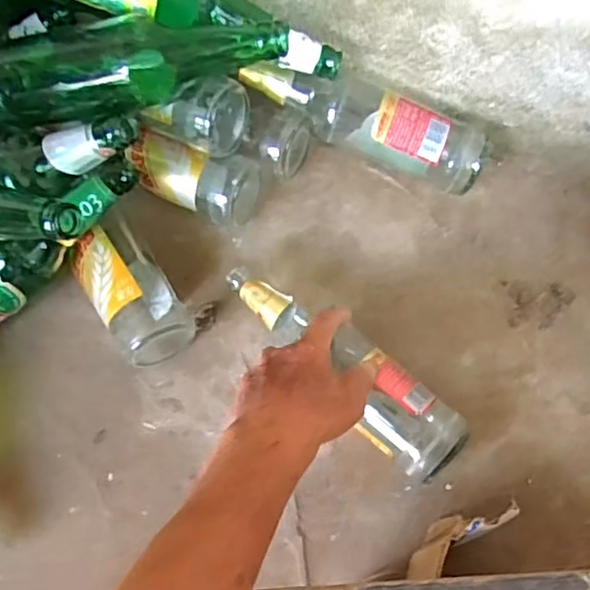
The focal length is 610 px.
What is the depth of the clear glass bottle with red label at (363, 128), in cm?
60.3
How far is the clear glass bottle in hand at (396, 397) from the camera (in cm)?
56.1
